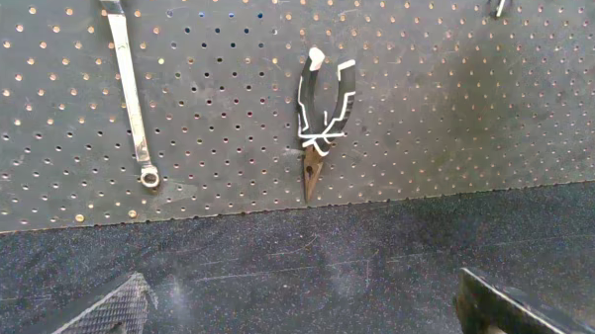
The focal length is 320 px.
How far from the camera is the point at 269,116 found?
12.90 inches

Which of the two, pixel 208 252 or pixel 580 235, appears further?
pixel 580 235

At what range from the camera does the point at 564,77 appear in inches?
14.54

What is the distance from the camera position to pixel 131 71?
277mm

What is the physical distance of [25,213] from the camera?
317 mm

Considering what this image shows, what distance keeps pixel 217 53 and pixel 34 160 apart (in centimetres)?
20.2

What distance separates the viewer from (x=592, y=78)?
1.233ft

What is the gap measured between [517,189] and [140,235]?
0.47m

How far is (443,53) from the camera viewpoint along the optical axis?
1.110ft

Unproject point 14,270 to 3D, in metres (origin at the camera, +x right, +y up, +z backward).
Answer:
(-0.255, -0.093, -0.282)

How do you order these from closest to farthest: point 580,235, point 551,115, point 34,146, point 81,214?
1. point 34,146
2. point 81,214
3. point 580,235
4. point 551,115

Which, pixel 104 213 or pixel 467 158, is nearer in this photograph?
pixel 104 213

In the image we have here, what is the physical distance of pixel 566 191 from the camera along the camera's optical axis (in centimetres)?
44.6

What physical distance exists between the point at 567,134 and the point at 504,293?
43.8 centimetres

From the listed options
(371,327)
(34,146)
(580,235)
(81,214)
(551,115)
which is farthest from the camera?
(551,115)

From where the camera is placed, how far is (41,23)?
256 mm

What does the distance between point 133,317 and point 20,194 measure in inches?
12.69

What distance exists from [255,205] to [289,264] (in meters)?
0.09

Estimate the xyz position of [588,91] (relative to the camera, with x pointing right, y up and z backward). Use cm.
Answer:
(34.4, 8.9, -38.2)

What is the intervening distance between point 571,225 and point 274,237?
0.35m

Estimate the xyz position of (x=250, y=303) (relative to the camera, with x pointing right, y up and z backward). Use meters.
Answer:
(-0.039, -0.115, -0.265)

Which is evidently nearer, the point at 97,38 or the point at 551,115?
the point at 97,38

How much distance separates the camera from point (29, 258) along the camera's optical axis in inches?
11.60
